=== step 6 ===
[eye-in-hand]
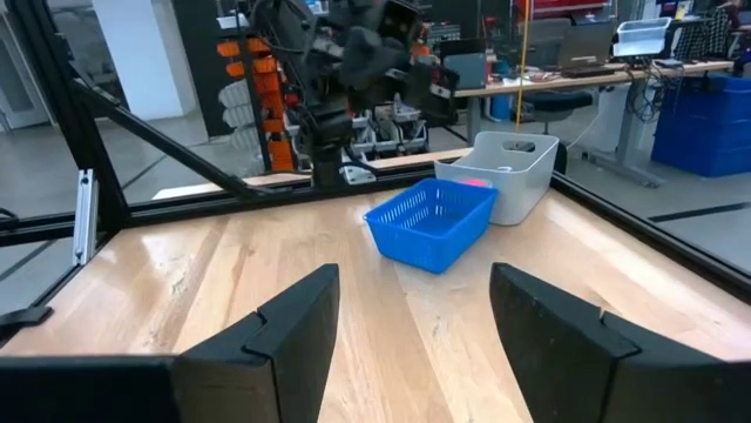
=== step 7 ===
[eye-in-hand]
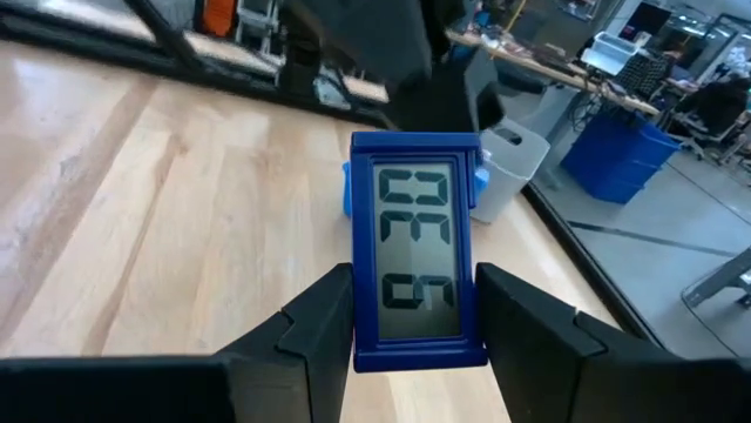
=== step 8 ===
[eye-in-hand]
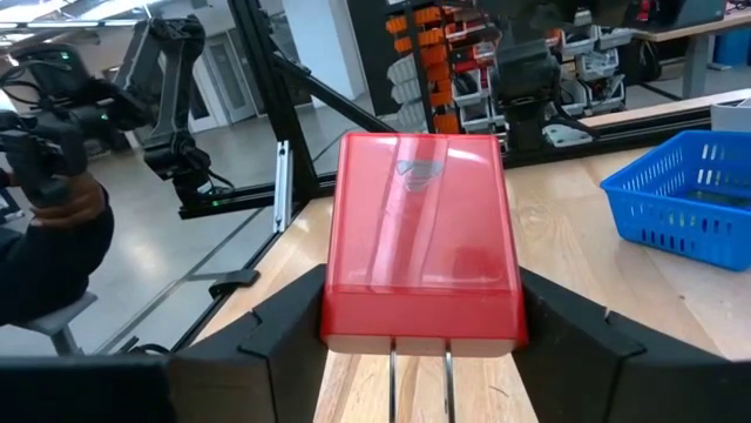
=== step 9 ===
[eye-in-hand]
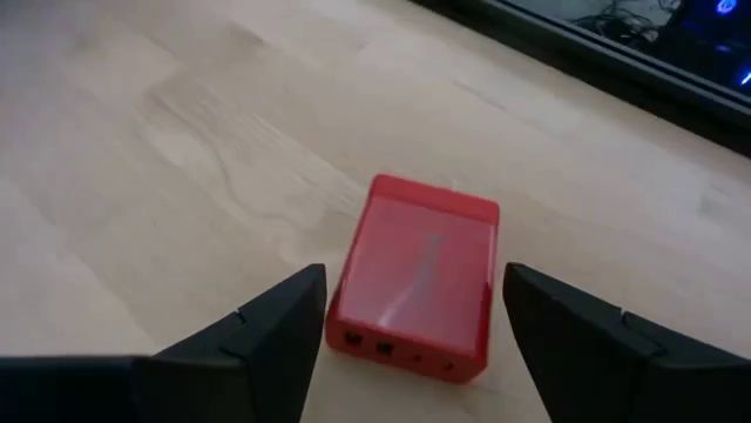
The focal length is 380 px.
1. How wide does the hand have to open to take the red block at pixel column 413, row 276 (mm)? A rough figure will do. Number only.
43
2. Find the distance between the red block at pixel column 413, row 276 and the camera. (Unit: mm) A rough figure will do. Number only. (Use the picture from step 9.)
109
